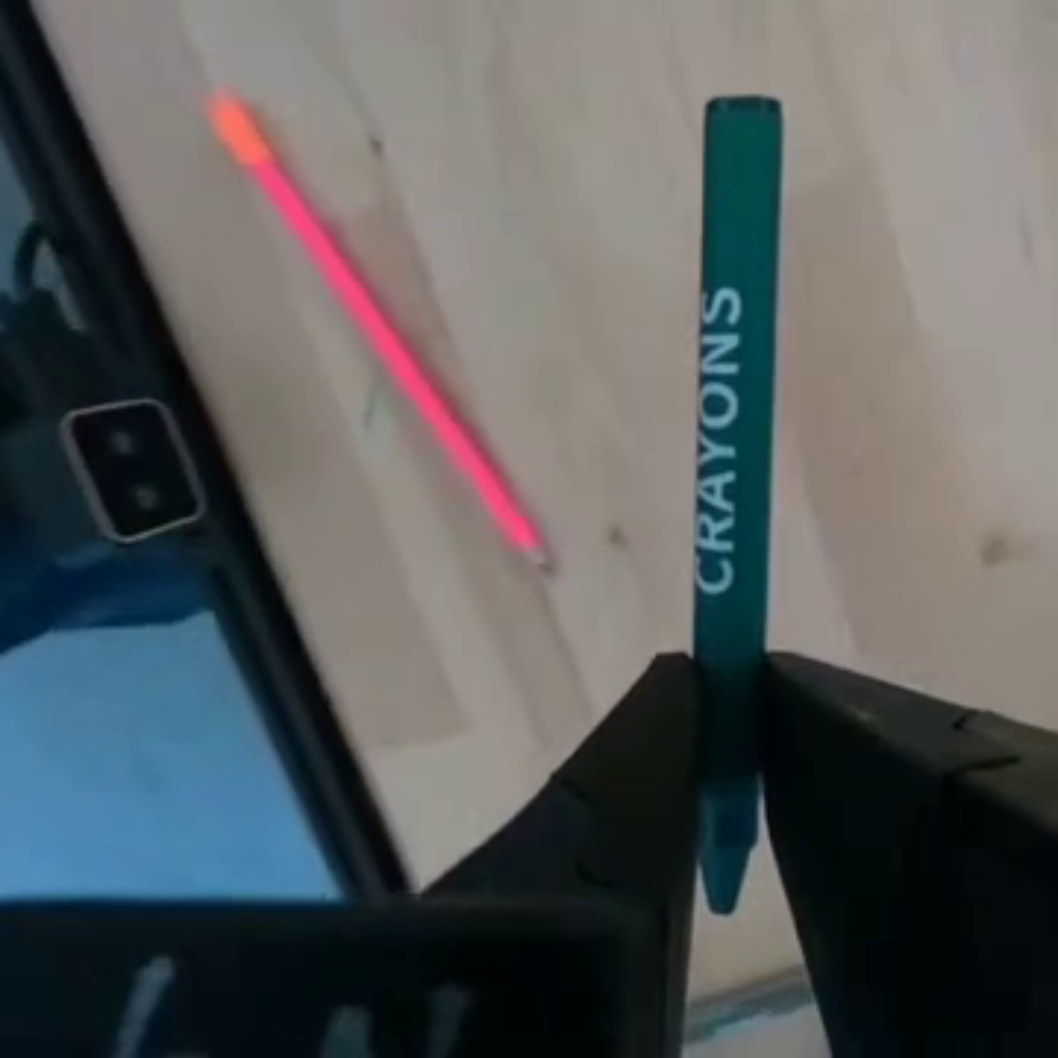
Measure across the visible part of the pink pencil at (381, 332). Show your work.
Physical span ≈ 18.9 cm
Edge pixels: (215, 95), (545, 567)
Span in pixels = √((545 - 215)² + (567 - 95)²) = 576 px
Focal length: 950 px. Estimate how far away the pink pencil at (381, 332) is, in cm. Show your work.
Depth = focal length · physical span / span in pixels = 950 · 18.9 / 576 = 31.2 cm
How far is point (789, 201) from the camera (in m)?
0.284
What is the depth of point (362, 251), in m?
0.311
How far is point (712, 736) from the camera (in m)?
0.099
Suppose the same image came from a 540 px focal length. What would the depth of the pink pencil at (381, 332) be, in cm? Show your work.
Depth = focal length · physical span / span in pixels = 540 · 18.9 / 576 = 17.7 cm
